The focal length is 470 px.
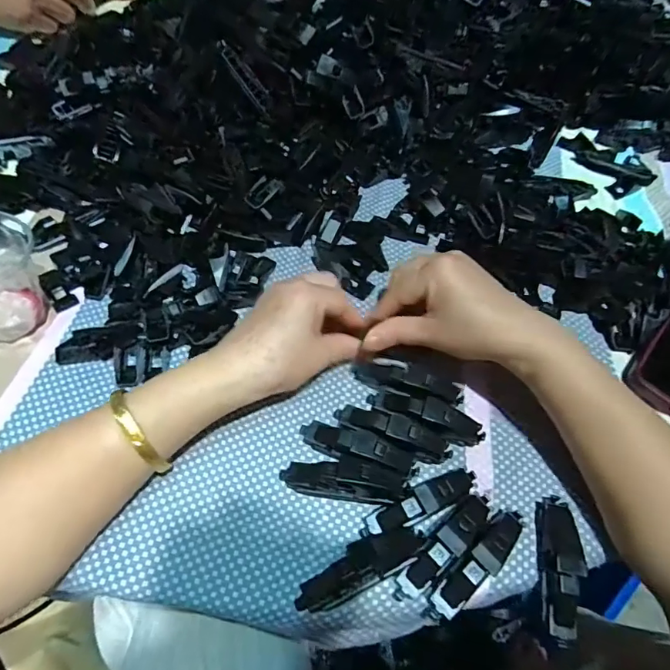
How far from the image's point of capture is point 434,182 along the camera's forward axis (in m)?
0.454

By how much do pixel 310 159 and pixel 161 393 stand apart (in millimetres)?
261

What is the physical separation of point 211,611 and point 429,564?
12.8 centimetres

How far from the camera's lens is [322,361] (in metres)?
0.329

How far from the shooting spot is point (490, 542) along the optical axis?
27.7cm

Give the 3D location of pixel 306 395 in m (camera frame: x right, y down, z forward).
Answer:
(-0.021, 0.044, 0.345)

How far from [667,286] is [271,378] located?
13.79 inches

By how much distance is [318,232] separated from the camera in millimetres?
420

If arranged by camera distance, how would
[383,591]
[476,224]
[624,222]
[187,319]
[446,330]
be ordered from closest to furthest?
[383,591] < [446,330] < [187,319] < [476,224] < [624,222]

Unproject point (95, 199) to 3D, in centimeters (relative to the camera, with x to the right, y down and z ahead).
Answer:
(-21.1, -11.9, 41.6)

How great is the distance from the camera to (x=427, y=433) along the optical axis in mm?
319

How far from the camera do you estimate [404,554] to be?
0.279m

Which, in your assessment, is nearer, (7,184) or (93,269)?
(93,269)

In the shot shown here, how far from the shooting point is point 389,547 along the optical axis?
276 millimetres

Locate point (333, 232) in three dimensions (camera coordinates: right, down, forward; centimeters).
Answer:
(-0.1, -9.1, 42.1)

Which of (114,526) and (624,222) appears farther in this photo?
(624,222)

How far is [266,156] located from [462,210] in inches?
7.24

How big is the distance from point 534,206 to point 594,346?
5.69 inches

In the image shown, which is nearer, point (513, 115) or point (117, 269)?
point (117, 269)

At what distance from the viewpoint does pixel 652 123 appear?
531mm

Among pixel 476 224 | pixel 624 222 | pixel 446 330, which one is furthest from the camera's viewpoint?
pixel 624 222

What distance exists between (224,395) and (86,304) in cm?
16.9

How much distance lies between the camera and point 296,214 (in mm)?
419
